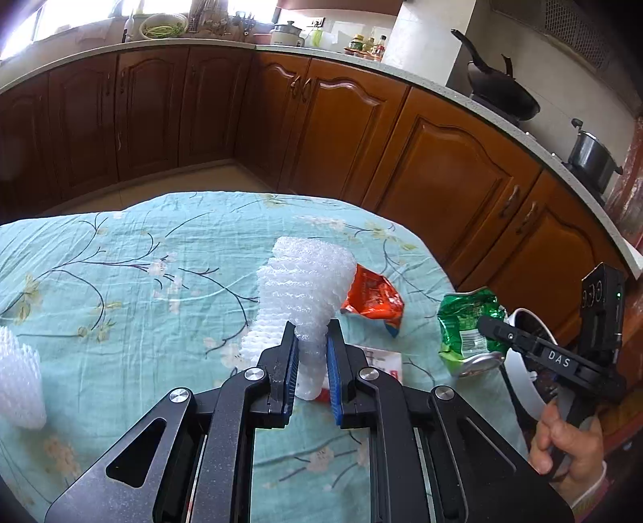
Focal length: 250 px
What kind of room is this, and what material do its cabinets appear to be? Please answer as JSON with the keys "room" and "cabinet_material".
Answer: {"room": "kitchen", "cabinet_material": "wood"}
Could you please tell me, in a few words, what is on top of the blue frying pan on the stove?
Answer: The frying pan is black, not blue.
Would you say the teal floral tablecloth @ [121, 282] sits under 15cm away from the camera?
Answer: no
Could you estimate how far the can @ [462, 322] is from the camera (centimetres)? Round it. Digits only.
Answer: 18
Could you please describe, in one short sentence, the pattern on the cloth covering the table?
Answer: It has a pattern of thin branches with small flowers and leaves.
Tell me which of the surface at [326, 129] and the orange snack wrapper @ [372, 298] is more distant from the lens.
Answer: surface at [326, 129]
Please compute the straight-line distance between the orange snack wrapper @ [372, 298] and the teal floral tablecloth @ [121, 282]. [centimetres] Round it. Digits only.
Answer: 24
